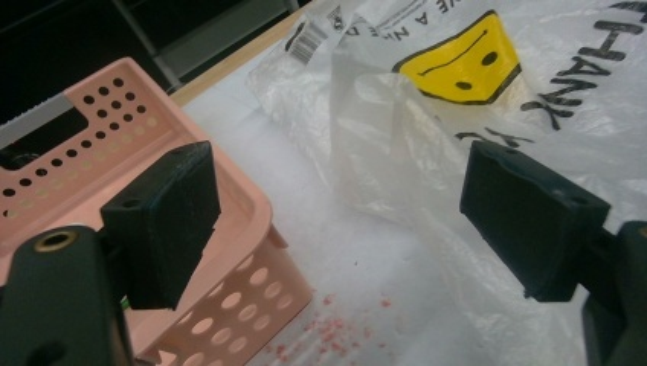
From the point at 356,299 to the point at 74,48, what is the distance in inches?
66.57

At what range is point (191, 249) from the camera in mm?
88

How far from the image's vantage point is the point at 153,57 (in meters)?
1.45

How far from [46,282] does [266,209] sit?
0.07m

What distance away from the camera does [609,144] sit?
0.643 ft

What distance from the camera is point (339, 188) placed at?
23.2cm

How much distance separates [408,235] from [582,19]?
253 millimetres

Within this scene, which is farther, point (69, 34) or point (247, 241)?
point (69, 34)

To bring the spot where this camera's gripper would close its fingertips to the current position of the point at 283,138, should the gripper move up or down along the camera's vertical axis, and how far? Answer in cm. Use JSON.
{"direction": "up", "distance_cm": 3.6}

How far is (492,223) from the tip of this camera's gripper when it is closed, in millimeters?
48

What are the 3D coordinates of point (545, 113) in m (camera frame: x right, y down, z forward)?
(0.151, -0.048, 0.224)

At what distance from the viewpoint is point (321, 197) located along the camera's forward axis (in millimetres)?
236

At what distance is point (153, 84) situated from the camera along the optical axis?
244mm

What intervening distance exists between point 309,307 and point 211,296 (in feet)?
0.23

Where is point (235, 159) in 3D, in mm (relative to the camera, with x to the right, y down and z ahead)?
(-79, -22, 296)

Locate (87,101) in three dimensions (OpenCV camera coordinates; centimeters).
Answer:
(-22.1, -7.7, 30.7)

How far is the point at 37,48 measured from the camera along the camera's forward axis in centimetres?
131.9

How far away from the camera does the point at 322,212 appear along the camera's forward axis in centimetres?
22.7

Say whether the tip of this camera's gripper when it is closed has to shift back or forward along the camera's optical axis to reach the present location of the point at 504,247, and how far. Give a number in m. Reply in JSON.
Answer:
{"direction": "back", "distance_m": 0.021}

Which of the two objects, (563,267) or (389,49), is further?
(389,49)

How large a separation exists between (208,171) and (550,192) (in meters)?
0.09

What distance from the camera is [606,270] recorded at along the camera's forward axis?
6.3cm

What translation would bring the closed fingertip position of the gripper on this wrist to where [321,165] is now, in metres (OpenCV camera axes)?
(-0.007, -0.009, 0.142)

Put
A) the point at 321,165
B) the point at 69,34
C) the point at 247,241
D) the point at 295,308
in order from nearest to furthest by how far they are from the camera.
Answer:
the point at 247,241
the point at 295,308
the point at 321,165
the point at 69,34

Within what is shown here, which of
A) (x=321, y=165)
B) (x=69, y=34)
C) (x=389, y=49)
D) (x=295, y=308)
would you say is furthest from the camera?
(x=69, y=34)

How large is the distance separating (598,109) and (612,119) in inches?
0.47
